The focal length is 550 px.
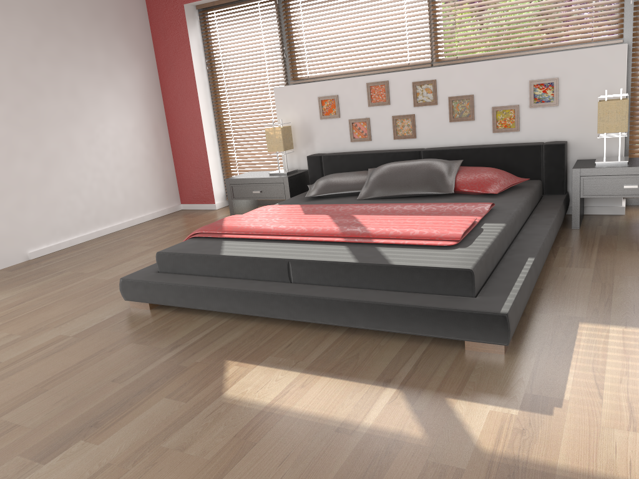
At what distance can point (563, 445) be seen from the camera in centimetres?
166

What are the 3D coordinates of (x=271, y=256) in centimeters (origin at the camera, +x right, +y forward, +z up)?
(-25, 286, -9)

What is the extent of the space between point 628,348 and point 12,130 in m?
4.62

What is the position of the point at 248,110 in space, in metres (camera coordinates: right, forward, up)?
(-0.73, 5.71, 1.34)

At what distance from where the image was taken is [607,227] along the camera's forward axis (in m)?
3.80

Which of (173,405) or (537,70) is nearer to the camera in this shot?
(173,405)

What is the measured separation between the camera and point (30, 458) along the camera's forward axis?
6.20 feet

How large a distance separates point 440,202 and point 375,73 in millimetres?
1782

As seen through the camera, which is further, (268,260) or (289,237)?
(289,237)

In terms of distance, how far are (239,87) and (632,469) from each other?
16.4 ft

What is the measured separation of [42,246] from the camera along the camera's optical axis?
4.81 metres

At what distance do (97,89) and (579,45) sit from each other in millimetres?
4207

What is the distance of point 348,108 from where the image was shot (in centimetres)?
488

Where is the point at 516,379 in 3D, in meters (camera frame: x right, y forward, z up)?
(0.73, 2.04, -0.52)

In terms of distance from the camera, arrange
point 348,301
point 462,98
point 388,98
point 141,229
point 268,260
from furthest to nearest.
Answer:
point 141,229 > point 388,98 > point 462,98 > point 268,260 > point 348,301

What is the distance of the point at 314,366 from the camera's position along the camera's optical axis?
2.31m

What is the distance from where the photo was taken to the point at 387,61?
16.1ft

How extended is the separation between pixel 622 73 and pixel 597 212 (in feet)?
3.26

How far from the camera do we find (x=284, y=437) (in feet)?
6.07

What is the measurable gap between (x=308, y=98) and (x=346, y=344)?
3113mm

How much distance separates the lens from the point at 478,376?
2.09 metres

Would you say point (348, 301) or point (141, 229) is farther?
point (141, 229)

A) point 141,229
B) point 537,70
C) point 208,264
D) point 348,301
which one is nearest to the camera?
point 348,301
